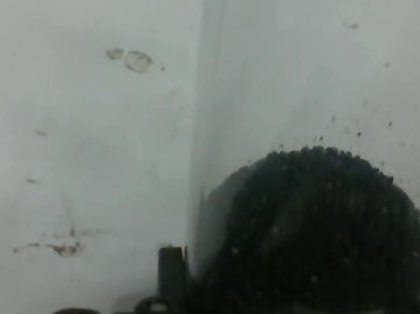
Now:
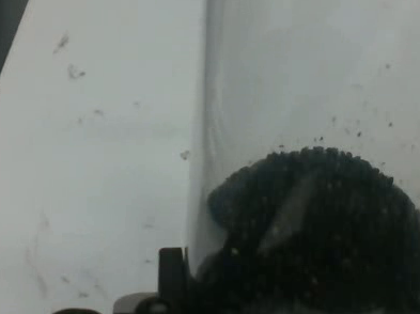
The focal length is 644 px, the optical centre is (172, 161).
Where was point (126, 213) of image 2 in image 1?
[12, 111]
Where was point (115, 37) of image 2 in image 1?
out of view
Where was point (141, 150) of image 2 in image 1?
[52, 35]
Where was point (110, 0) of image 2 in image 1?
out of view
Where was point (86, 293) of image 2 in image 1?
out of view
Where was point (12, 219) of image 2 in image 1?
out of view
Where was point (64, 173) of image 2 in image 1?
out of view
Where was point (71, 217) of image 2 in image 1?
out of view
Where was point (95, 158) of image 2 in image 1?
out of view
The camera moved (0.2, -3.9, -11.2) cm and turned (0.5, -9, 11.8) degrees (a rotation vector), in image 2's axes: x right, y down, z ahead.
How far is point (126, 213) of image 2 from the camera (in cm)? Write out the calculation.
Match in image 1: (12, 111)
Lens distortion: small
Corrected for the turn = (12, 111) rotated by (-0.5, 9, -11.8) degrees = (110, 141)
Disparity in y = 141 - 213 = -72 px
Pixels from centre = 141 - 161 = -20 px
Depth = (focal length · move down - pixels from centre · move ahead) / disparity = (644 · (-3.9) - (-20) · (-11.2)) / (-72) = (-2511.6 - 224) / (-72) = -2735.6 / (-72) = 38.0 cm
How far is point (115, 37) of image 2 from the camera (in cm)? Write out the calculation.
Match in image 1: out of view, so can't triangulate
Estimated depth ≈ 47.5 cm
